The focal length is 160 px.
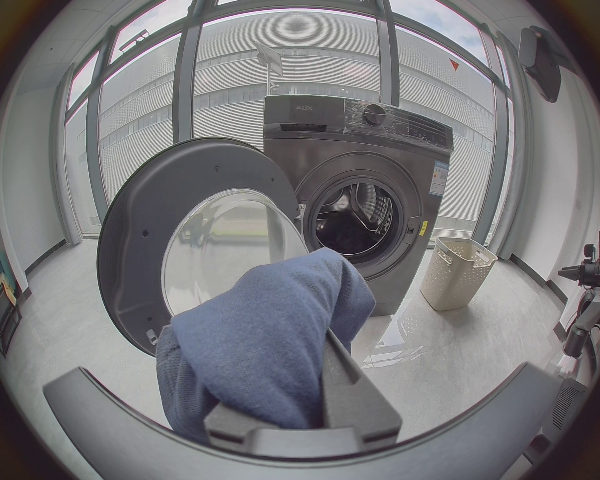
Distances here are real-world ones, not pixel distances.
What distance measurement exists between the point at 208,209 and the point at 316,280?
0.668 ft

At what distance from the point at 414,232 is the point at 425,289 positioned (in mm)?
557

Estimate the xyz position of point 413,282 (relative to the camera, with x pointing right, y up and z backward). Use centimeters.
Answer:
(75.3, -28.5, -92.3)

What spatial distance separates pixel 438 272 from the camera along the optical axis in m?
0.692

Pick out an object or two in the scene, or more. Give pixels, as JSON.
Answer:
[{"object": "open door", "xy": [194, 244]}]

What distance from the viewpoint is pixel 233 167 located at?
22.9 centimetres

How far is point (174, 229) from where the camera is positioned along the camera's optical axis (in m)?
0.177

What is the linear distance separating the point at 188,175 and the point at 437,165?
0.630m

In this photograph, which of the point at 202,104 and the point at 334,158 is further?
the point at 202,104

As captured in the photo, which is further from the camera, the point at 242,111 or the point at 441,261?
the point at 242,111

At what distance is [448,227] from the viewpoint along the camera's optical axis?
4.409 ft

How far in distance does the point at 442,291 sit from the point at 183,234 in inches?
41.52

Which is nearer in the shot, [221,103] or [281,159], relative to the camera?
[281,159]

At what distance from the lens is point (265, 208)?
0.995 ft

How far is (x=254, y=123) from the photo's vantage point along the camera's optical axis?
0.987m

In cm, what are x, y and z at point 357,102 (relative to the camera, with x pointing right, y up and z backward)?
(15.2, 36.0, -33.0)

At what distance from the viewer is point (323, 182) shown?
0.446 m

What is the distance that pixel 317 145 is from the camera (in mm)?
391
